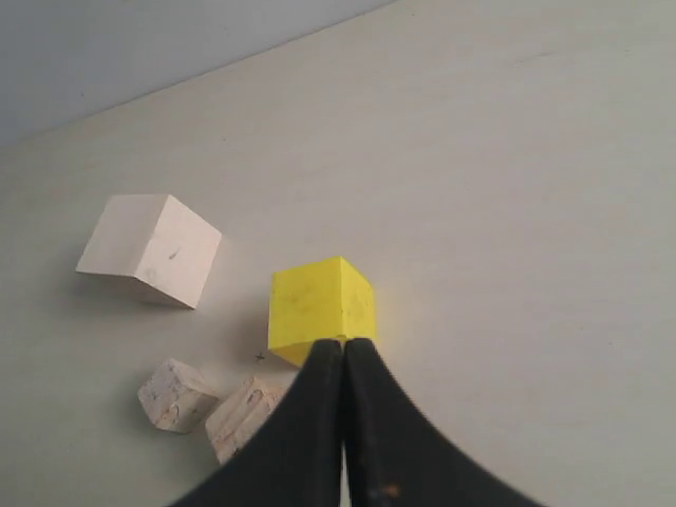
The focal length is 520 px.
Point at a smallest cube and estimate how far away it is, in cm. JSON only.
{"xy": [176, 398], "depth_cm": 40.5}
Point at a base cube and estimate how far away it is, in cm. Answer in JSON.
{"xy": [151, 245], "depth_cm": 43.3}
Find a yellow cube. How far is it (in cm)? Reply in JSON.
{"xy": [320, 300], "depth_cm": 36.1}
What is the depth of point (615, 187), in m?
0.36
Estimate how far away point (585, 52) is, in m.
0.42
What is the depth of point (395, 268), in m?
0.41
